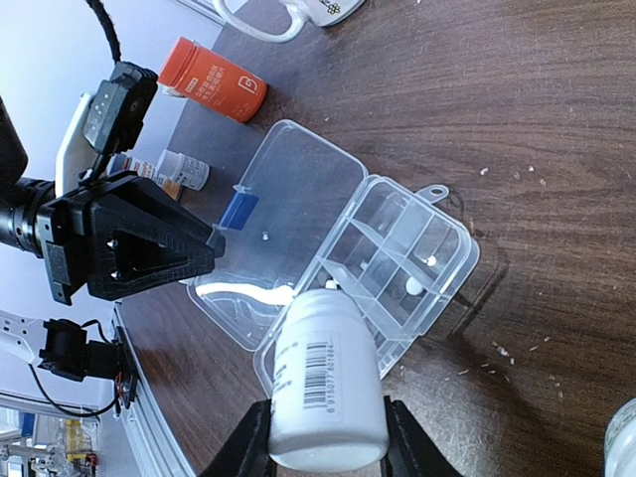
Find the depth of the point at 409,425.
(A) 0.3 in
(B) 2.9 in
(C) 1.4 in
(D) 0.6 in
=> B
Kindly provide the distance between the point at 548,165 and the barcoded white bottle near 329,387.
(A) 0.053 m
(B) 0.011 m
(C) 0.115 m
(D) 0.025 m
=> C
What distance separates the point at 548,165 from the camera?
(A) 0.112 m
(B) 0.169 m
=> A
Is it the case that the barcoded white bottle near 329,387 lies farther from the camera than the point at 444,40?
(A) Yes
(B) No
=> B
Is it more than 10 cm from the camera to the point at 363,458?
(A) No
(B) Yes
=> A
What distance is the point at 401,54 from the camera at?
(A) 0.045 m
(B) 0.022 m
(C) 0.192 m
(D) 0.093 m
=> C
